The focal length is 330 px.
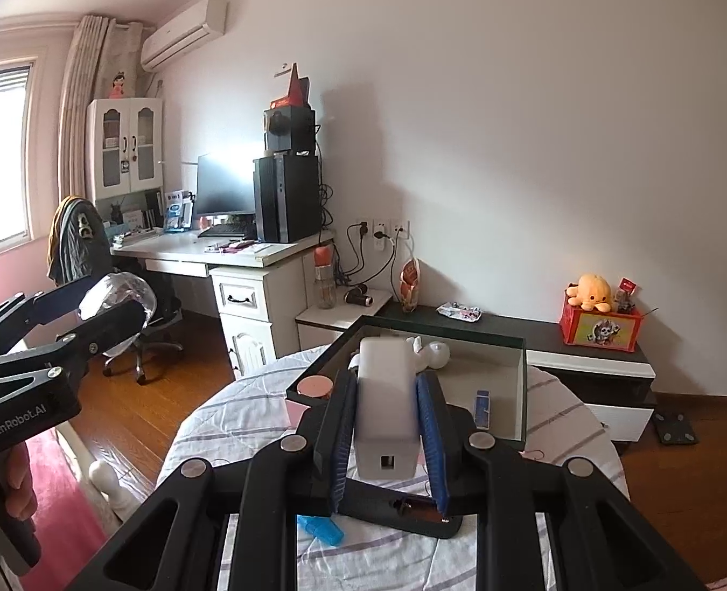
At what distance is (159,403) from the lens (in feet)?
4.678

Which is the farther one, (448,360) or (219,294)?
(219,294)

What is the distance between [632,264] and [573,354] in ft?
1.704

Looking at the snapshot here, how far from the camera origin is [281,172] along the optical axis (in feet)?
4.036

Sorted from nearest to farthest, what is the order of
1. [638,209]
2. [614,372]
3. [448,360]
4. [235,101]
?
[448,360], [614,372], [638,209], [235,101]

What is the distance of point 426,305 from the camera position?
1.536 m

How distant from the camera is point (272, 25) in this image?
53.73 inches

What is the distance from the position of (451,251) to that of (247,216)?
42.27 inches

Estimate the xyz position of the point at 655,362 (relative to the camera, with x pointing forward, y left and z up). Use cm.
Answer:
(112.9, -142.1, -33.1)

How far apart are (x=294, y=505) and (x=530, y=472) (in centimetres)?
5.7

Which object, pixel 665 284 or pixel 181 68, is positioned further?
pixel 181 68

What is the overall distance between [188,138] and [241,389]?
2091 mm

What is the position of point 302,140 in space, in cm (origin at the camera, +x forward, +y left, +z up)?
(131.7, 27.2, 67.1)

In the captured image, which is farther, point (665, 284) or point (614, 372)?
point (665, 284)

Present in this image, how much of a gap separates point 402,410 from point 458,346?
1.484ft

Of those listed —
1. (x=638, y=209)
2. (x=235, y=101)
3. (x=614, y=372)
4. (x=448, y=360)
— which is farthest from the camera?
(x=235, y=101)

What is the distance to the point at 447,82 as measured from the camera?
1174 mm

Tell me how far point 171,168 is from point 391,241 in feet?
5.711

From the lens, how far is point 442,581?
0.195m

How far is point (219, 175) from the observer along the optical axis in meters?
1.609

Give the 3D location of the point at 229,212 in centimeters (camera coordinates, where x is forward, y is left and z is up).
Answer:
(165.4, 72.9, 44.5)

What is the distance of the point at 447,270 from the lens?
1.447 m

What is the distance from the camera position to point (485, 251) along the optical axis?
1.351 meters
